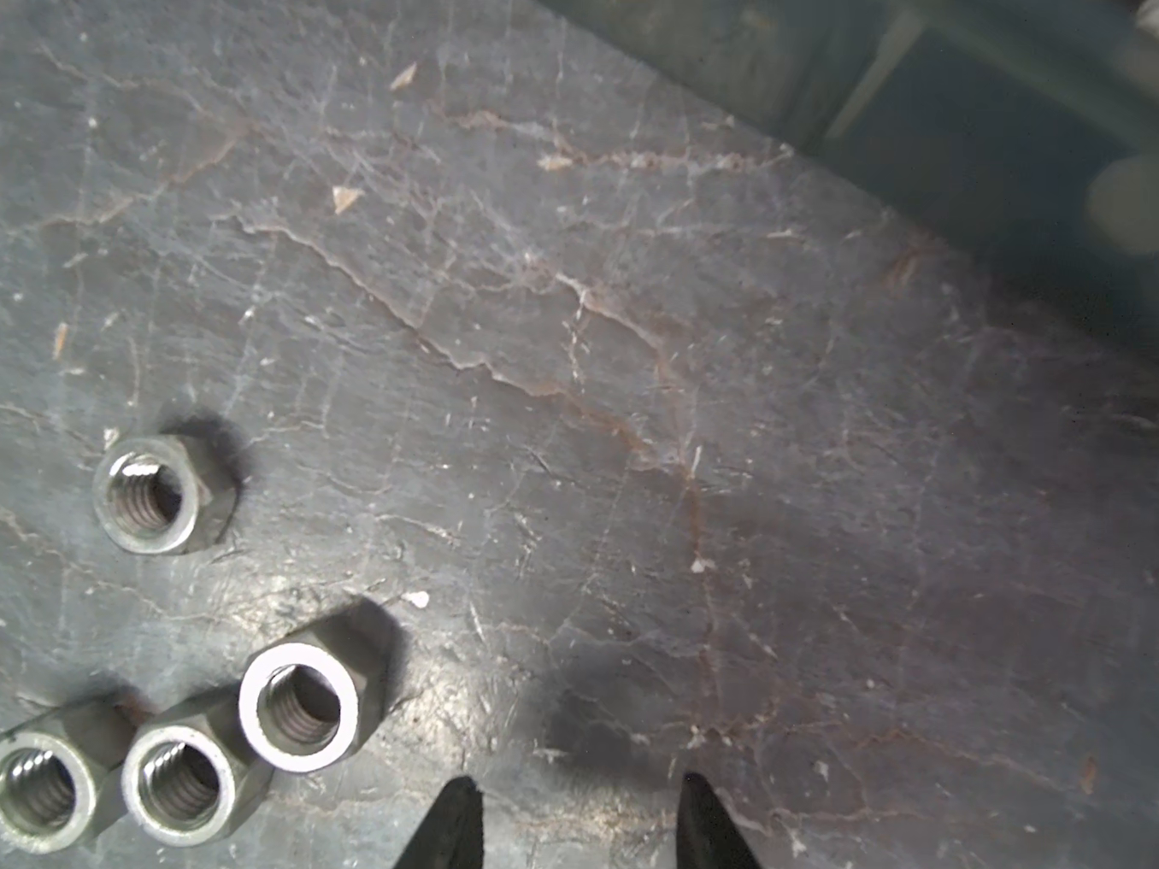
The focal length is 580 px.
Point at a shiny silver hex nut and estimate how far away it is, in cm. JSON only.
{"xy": [311, 685], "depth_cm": 11.9}
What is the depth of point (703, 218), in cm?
11.0
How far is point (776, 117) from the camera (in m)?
0.102
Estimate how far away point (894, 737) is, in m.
0.115
